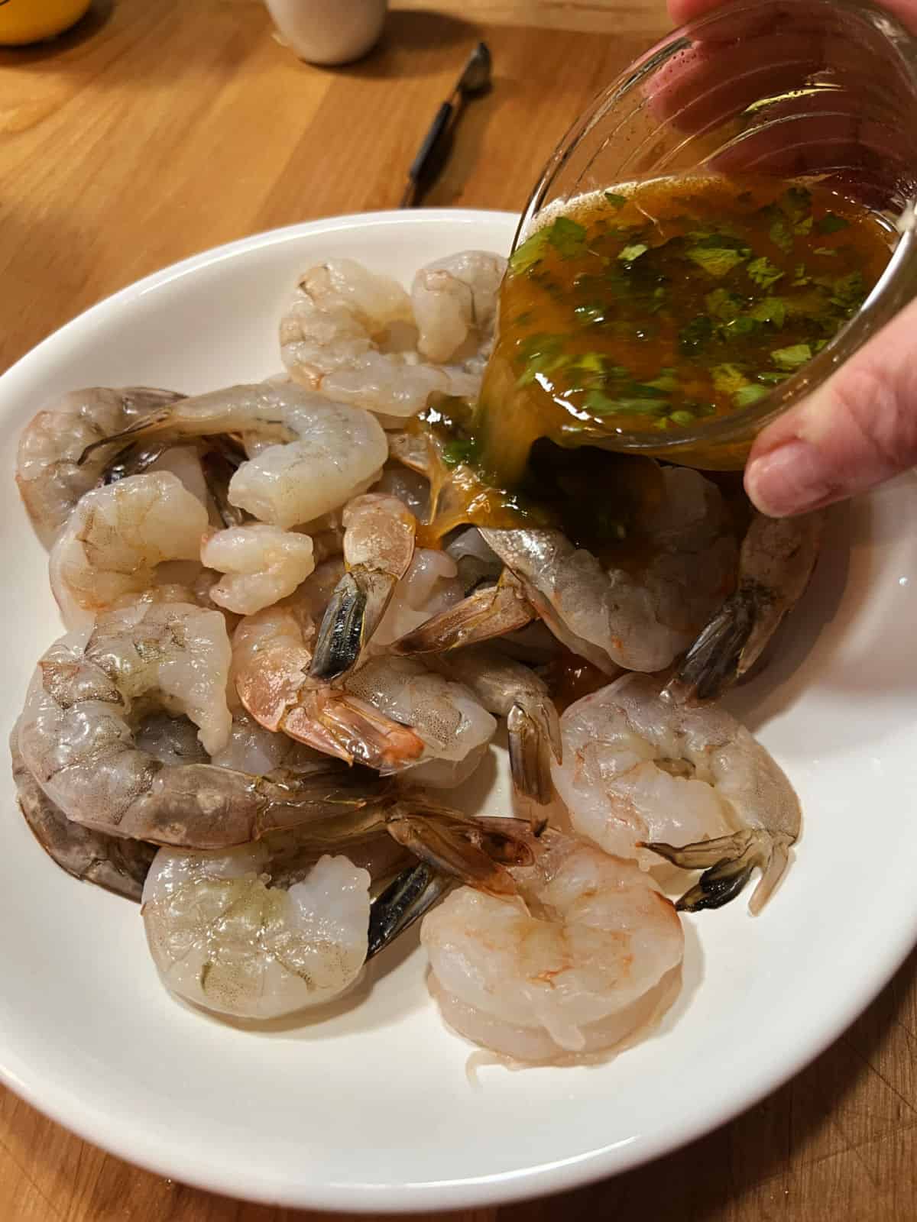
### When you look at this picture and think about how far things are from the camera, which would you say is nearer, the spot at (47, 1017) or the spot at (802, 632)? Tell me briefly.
The spot at (47, 1017), I think.

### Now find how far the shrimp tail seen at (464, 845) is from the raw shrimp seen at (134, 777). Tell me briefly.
About 63 mm.

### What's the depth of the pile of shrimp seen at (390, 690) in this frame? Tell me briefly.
272 mm or so.

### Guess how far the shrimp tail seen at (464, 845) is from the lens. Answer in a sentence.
The depth is 256 mm.

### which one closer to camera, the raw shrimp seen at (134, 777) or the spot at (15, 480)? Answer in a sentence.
The raw shrimp seen at (134, 777) is nearer.

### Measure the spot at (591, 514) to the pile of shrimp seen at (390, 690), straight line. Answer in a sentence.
I'd say 58 mm.

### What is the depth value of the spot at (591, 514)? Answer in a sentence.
It's about 288 mm away.

